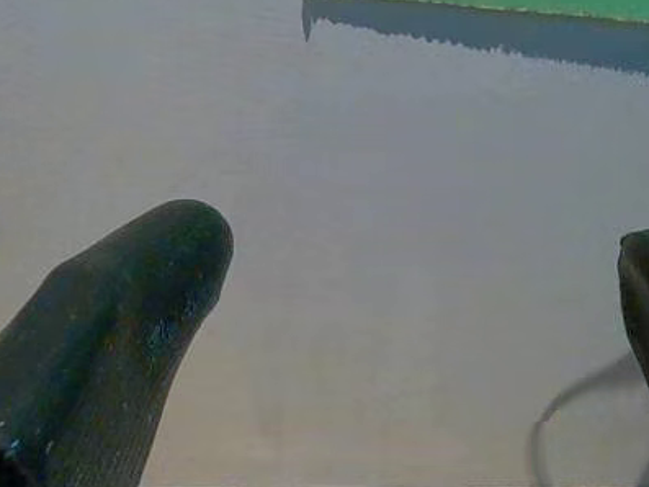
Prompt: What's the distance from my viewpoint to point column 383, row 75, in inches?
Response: 13.1

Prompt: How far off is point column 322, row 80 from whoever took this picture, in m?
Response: 0.334

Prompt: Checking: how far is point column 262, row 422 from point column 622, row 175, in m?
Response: 0.367

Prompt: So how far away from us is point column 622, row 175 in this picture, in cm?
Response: 38.5

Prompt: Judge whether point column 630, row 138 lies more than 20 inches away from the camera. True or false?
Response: False.

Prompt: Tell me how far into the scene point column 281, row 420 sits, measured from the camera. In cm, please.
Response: 59.4

